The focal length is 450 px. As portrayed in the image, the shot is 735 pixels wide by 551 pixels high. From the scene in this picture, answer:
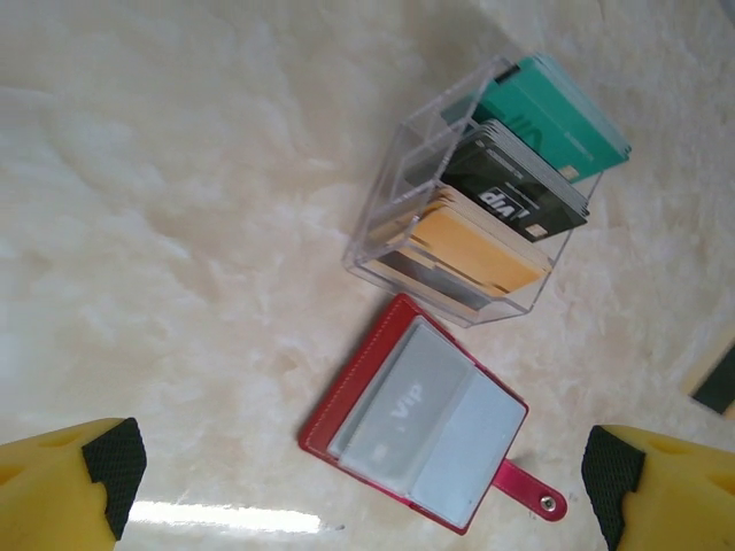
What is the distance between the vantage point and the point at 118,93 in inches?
7.55

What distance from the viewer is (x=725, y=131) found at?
1.514 feet

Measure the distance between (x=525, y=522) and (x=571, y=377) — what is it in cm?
12.1

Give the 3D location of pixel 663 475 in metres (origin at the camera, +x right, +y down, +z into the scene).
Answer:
(0.048, 0.031, 0.071)

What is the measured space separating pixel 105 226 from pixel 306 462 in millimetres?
160

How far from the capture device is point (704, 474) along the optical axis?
0.226ft

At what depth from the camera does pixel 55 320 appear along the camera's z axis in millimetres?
187

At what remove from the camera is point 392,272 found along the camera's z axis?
0.863 feet

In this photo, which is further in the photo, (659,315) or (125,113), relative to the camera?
(659,315)

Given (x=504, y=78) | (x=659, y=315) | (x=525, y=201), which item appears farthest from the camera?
(x=659, y=315)

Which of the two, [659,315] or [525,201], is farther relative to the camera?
[659,315]

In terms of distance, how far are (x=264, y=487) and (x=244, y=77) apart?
8.29 inches

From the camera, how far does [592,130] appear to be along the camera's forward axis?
0.23 metres

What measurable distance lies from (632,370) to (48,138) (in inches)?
18.33

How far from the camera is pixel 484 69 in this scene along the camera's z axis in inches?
8.72

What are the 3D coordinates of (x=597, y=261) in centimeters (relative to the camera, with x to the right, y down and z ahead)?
(19.7, -1.5, 37.2)

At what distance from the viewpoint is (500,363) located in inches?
12.75
